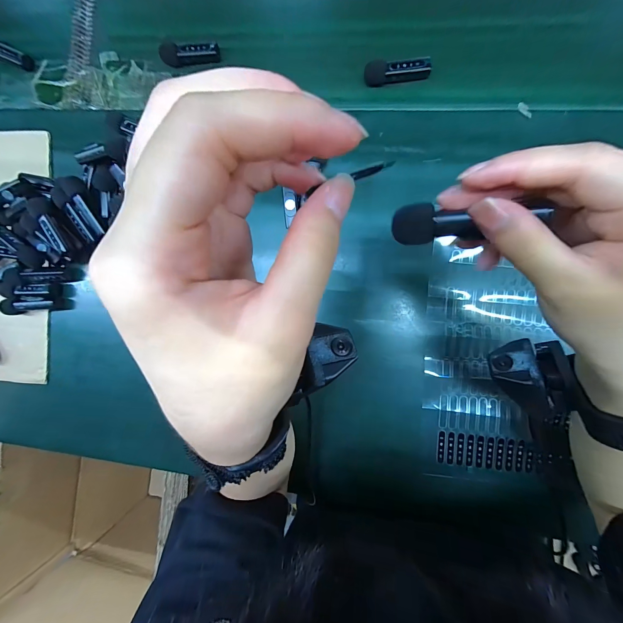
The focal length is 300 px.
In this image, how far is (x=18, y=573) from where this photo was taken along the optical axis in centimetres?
52.2

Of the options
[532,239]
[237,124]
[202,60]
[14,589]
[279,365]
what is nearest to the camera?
[237,124]

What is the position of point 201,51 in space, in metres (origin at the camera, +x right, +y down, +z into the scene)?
(-0.119, -0.281, 0.322)

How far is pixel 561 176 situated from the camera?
105 millimetres

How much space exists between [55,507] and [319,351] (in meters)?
0.74

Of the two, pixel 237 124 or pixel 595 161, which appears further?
pixel 595 161

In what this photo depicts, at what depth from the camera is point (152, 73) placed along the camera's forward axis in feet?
1.12

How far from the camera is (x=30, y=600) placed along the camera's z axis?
540 mm

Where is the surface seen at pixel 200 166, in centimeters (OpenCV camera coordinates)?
(-2.3, -3.0, 6.2)

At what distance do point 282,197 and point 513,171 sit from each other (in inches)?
8.76

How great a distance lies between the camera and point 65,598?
0.58 meters

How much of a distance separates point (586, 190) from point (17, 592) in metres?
0.92

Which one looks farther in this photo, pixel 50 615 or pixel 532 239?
pixel 50 615

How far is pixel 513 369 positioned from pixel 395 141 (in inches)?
9.34

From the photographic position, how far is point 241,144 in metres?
0.06

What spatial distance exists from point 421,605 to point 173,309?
0.24 metres

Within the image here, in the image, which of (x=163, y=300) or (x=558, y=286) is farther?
(x=558, y=286)

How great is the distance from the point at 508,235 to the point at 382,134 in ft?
0.76

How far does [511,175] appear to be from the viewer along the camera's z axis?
0.11m

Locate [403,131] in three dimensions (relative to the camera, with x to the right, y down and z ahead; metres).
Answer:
(0.091, -0.178, 0.294)

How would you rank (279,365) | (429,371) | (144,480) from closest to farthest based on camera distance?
(279,365), (429,371), (144,480)

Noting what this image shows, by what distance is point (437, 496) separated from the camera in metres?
0.29

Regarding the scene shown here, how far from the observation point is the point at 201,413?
0.275 ft
